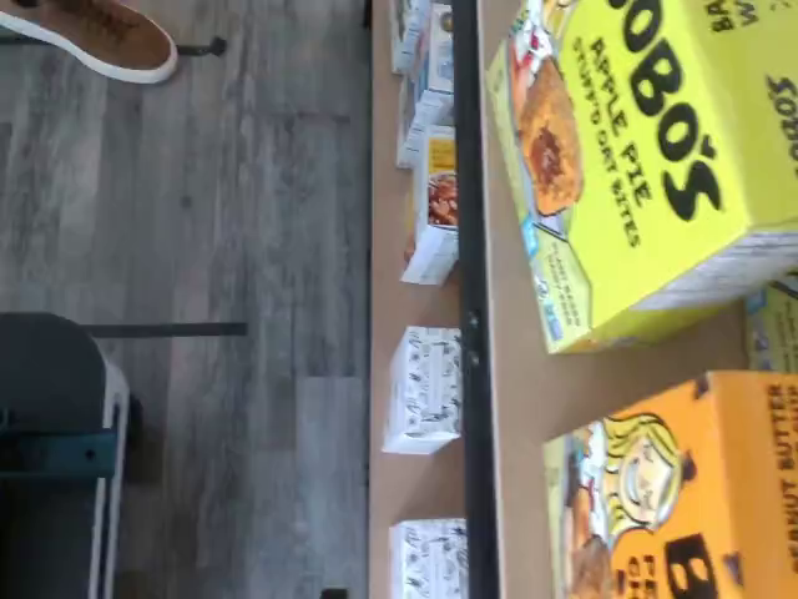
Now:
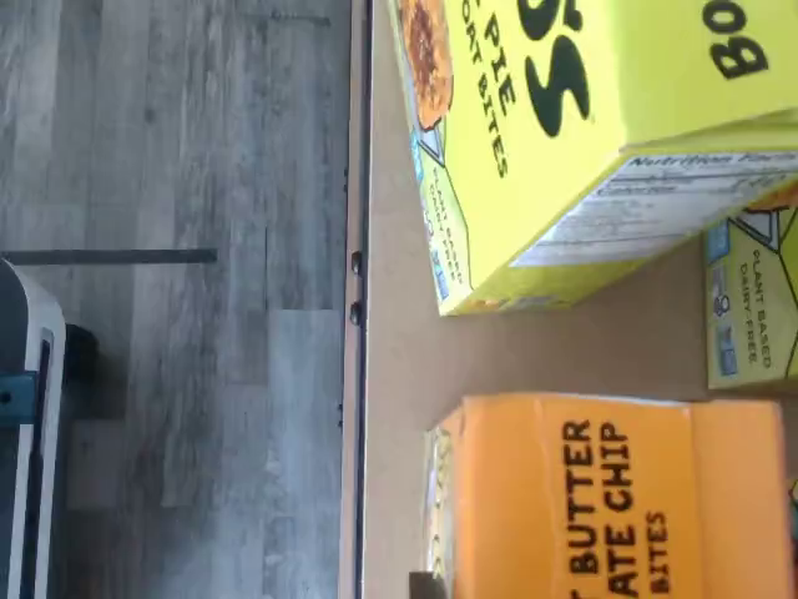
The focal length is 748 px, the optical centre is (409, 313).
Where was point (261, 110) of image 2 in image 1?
[287, 197]
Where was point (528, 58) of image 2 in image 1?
[665, 171]
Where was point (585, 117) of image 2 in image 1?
[717, 209]
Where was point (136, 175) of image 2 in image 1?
[173, 255]
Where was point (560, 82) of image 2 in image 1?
[696, 188]
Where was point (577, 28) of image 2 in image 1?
[712, 157]
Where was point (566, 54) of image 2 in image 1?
[701, 171]
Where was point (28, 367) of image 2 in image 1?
[105, 426]
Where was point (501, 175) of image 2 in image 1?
[633, 246]
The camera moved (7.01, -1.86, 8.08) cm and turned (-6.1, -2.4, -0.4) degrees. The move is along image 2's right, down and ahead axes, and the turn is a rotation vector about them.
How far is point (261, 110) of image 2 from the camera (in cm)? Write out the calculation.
In image 1: (287, 197)
Lens distortion: small
Without the rotation = (287, 197) rotated by (6.1, 2.4, 0.4) degrees = (318, 114)
Shift in x = 318 - 261 = 57 px
Pixels from centre = 318 - 409 = -91 px
Depth = (focal length * move right - pixels from centre * move ahead) / shift = (748 * 7.01 - (-91) * 8.08) / 57 = (5243.48 - (-735.28)) / 57 = 5978.76 / 57 = 104.9 cm
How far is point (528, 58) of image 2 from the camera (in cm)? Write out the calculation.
In image 1: (665, 171)
Lens distortion: small
Without the rotation = (665, 171) rotated by (6.1, 2.4, 0.4) degrees = (709, 86)
Shift in x = 709 - 528 = 181 px
Pixels from centre = 709 - 409 = 300 px
Depth = (focal length * move right - pixels from centre * move ahead) / shift = (748 * 7.01 - 300 * 8.08) / 181 = (5243.48 - 2424) / 181 = 2819.48 / 181 = 15.6 cm
